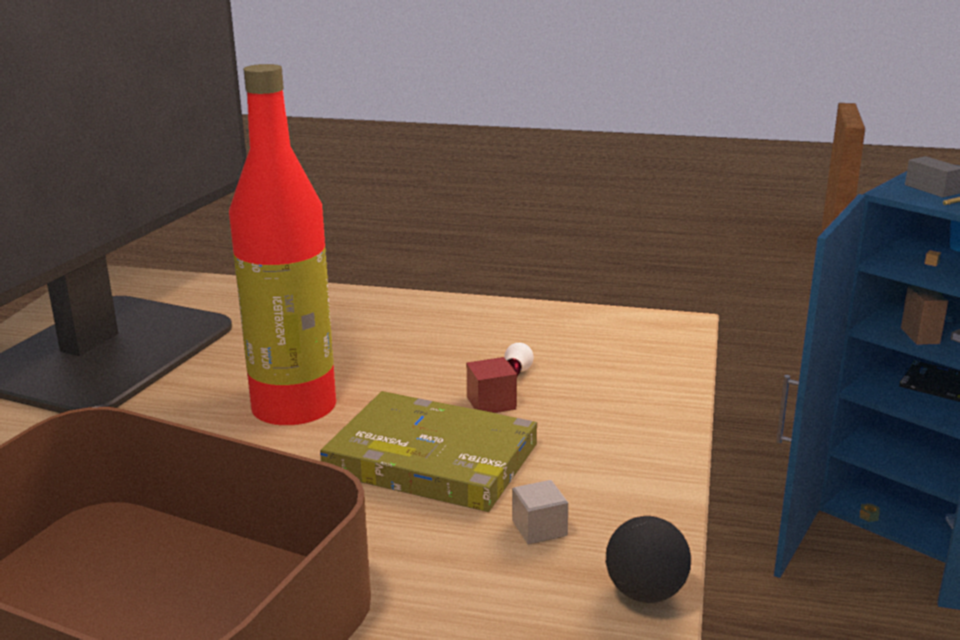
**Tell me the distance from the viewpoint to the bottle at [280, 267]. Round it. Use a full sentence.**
The image puts the bottle at [280, 267] at a depth of 34 inches.

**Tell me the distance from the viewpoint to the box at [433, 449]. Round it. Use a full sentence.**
The image puts the box at [433, 449] at a depth of 34 inches.

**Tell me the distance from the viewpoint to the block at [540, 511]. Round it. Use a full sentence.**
The image puts the block at [540, 511] at a depth of 30 inches.

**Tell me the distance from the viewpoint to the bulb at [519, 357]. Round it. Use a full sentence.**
The image puts the bulb at [519, 357] at a depth of 40 inches.

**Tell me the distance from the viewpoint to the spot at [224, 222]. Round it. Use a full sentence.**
The image puts the spot at [224, 222] at a depth of 165 inches.

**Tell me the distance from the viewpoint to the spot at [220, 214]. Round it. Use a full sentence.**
The image puts the spot at [220, 214] at a depth of 169 inches.

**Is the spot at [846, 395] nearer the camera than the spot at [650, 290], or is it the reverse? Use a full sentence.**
In the depth comparison of the spot at [846, 395] and the spot at [650, 290], the closer one is the spot at [846, 395].

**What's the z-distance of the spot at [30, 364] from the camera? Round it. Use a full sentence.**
The distance from the camera to the spot at [30, 364] comes out to 40 inches.

